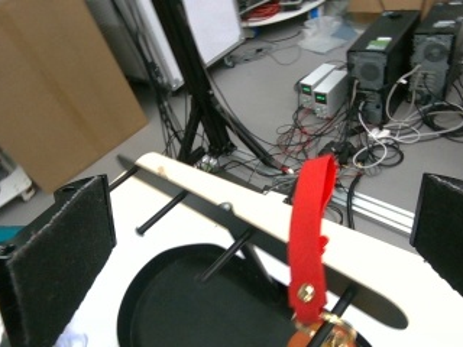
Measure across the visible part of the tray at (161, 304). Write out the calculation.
Real size ≈ 18.2 cm
Edge pixels: (125, 295), (281, 295)
Size in pixels = 281 - 125 = 156 px
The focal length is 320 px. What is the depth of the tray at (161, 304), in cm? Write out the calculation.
Distance from the camera = focal length · real size / size in pixels = 320 · 18.2 / 156 = 37.3 cm
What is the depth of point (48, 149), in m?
1.661
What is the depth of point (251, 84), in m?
2.024
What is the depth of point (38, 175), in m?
1.673
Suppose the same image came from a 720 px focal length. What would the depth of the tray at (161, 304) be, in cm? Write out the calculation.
Distance from the camera = focal length · real size / size in pixels = 720 · 18.2 / 156 = 84.0 cm
